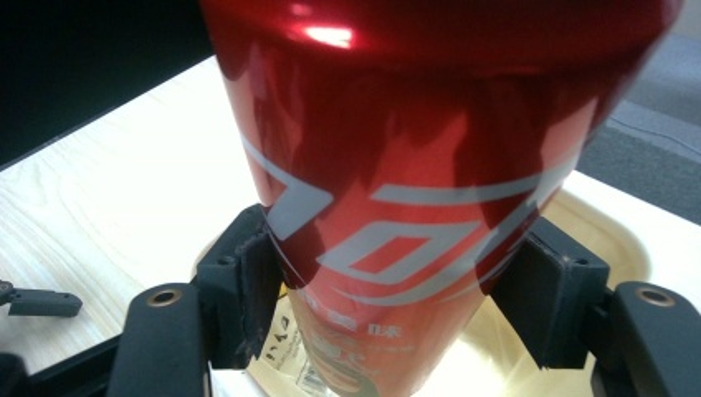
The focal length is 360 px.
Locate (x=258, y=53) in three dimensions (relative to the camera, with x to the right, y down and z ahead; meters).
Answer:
(-0.010, -0.016, 0.041)

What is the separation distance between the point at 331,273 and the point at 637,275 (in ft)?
1.119

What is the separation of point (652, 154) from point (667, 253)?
126.7cm

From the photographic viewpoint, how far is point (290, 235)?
0.064m

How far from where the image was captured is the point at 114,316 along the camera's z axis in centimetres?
28.2

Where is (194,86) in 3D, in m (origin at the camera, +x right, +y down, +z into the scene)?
(-0.200, -0.143, 0.460)

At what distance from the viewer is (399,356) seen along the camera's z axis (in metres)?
0.083

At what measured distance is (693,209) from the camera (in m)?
1.128

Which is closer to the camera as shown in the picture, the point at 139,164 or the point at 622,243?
the point at 622,243

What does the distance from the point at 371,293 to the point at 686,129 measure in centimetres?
181.9

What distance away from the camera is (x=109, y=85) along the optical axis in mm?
685

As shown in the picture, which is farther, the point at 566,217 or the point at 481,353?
the point at 566,217

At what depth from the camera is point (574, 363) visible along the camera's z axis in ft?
0.243

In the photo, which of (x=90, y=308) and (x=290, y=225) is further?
(x=90, y=308)

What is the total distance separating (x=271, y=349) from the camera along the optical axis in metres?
0.247

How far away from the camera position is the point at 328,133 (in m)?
0.043

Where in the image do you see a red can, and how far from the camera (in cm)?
(414, 166), 4.4 cm

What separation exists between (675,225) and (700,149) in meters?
1.367
